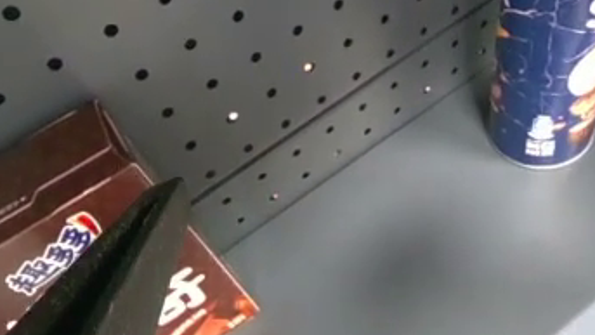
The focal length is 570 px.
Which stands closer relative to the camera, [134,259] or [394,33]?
[134,259]

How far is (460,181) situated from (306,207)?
0.328 feet

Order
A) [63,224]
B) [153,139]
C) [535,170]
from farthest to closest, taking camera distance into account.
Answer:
1. [535,170]
2. [153,139]
3. [63,224]

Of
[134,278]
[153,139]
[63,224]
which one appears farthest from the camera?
[153,139]

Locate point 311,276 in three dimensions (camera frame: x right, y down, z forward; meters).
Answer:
(0.009, 0.066, 0.344)

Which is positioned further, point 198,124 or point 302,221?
point 302,221

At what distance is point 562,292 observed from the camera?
30.1cm

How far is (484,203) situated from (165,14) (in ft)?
0.686

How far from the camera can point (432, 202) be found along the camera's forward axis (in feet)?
1.157

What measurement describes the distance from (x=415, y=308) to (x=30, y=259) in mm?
195

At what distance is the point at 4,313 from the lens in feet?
0.764

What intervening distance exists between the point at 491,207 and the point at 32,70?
0.819 ft

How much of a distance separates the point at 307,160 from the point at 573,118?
0.510 feet

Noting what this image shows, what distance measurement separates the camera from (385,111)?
1.208 ft

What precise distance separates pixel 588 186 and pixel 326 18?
0.610ft

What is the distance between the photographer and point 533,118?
31.0 centimetres

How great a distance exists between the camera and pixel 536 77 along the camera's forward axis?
28.6 centimetres

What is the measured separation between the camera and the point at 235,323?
1.084ft

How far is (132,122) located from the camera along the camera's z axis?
0.276 metres

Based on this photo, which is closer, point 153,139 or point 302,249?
point 153,139

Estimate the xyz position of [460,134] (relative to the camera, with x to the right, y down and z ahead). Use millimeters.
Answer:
(108, -22, 374)

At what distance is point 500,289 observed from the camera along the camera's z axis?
12.22 inches

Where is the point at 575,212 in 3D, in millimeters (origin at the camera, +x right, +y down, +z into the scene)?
(166, 26, 326)
